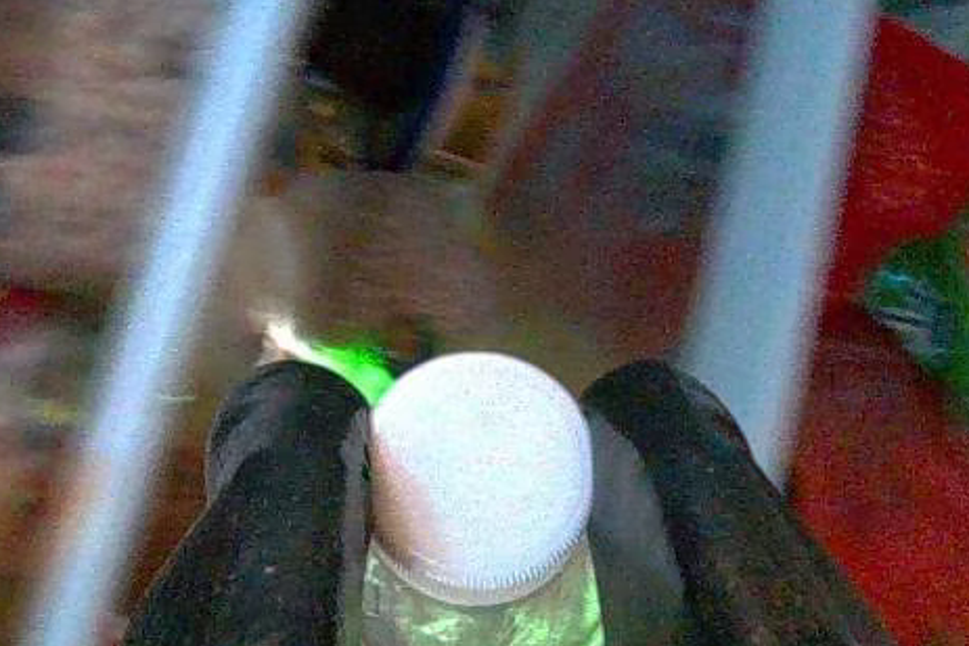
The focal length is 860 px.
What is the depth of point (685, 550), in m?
0.067
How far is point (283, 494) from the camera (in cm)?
7.0
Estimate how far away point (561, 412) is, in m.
0.095
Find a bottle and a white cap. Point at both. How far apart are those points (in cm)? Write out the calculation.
Bottle: pixel (480, 598), depth: about 9.0 cm
White cap: pixel (480, 442), depth: about 9.3 cm
Offset in the image plane: about 1.6 cm
Depth offset = 9.3 - 9.0 = 0.3 cm
Straight-line distance = sqrt(offset in the image plane^2 + depth offset^2) = sqrt(1.6^2 + 0.3^2) = 1.6 cm
